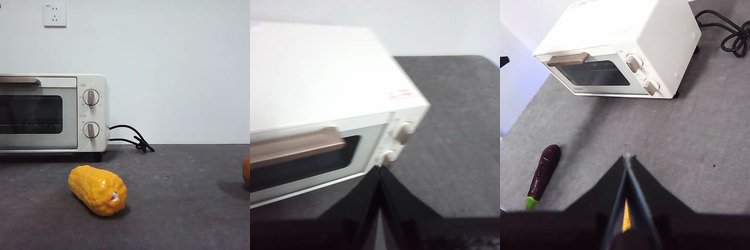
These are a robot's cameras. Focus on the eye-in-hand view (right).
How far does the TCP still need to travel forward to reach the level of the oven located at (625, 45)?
35.9 cm
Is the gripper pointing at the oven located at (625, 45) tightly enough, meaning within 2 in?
Yes
